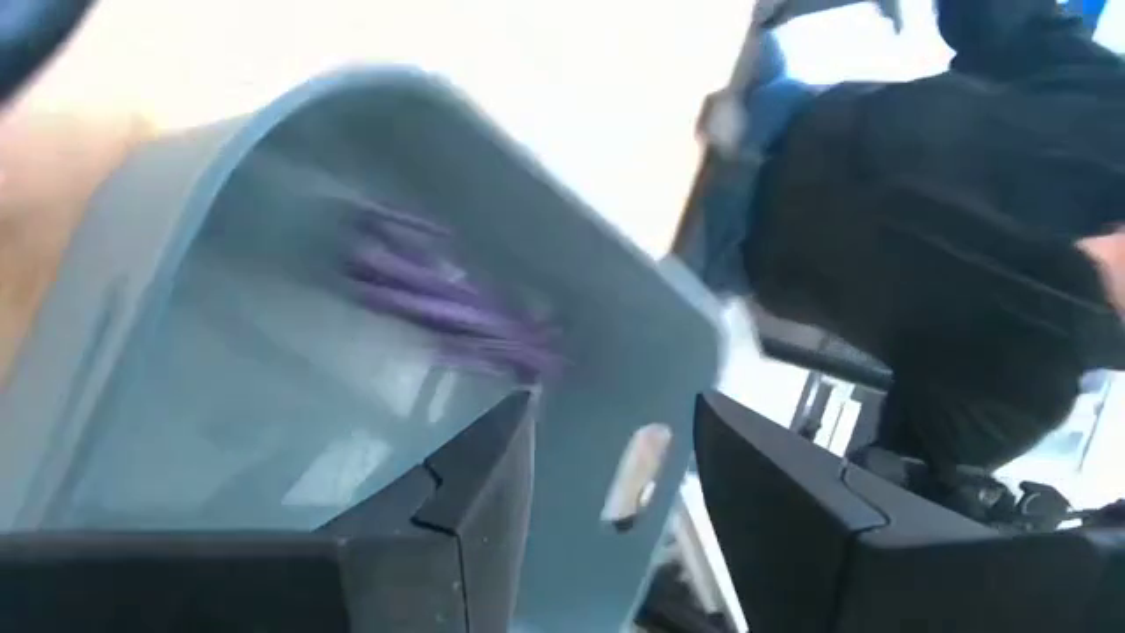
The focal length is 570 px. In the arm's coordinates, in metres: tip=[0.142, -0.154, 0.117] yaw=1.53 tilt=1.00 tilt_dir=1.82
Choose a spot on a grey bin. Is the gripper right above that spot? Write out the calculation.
Grey bin: at (208, 384)
Spot straight below the gripper: (294, 364)
Error right in the image ≈ -0.024 m
Error up in the image ≈ -0.002 m
Image right, in the arm's axes = (cos(yaw), sin(yaw)) = (cos(1.53), sin(1.53)) = (0.041, 0.999)
Image up, in the arm's axes = (-sin(yaw), cos(yaw)) = (-0.999, 0.041)
Move = error right · image right + error up · image up = -0.024 · (0.041, 0.999) + (-0.002) · (-0.999, 0.041) = (0.001, -0.024) m
Goal = tip + move = (0.142, -0.154) + (0.001, -0.024) = (0.143, -0.178) m
Length of the move = √(0.001² + (-0.024)²) = 0.024 m
Lined up (within 0.02 m)? 0.024 ≥ 0.02, so no
